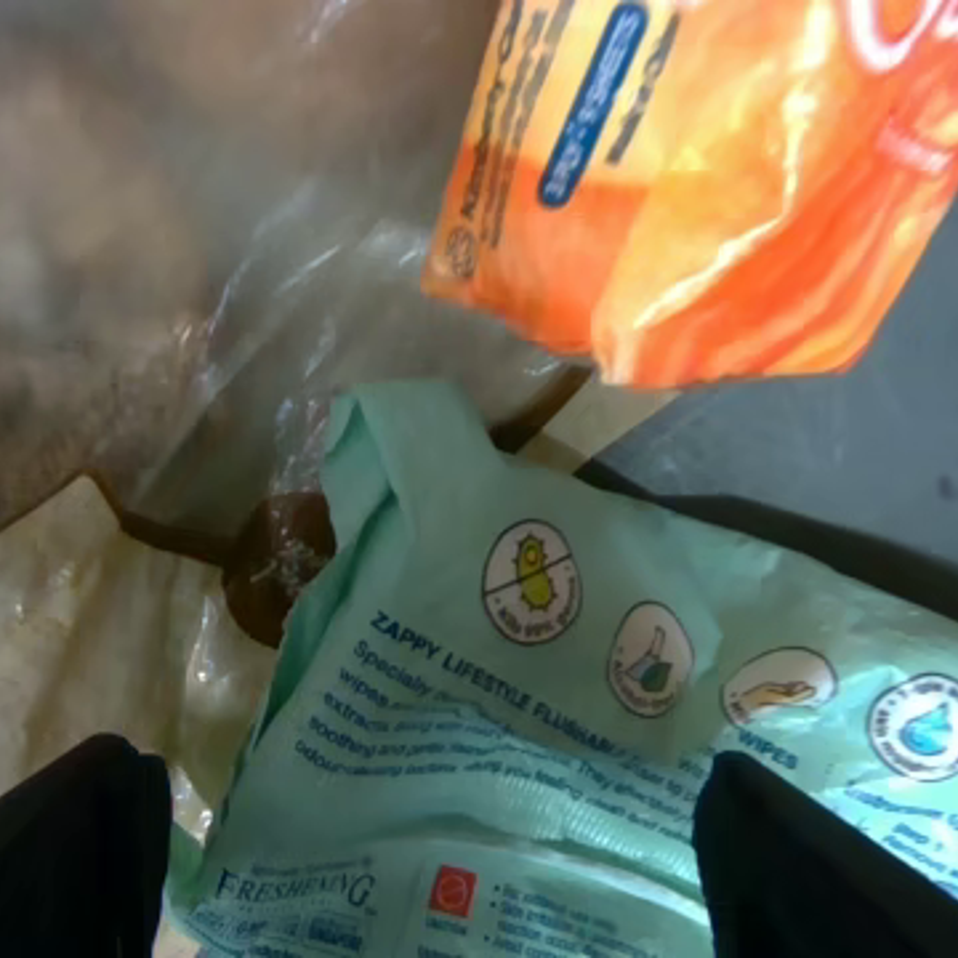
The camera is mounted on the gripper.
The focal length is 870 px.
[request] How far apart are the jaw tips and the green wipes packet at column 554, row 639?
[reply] 25 millimetres
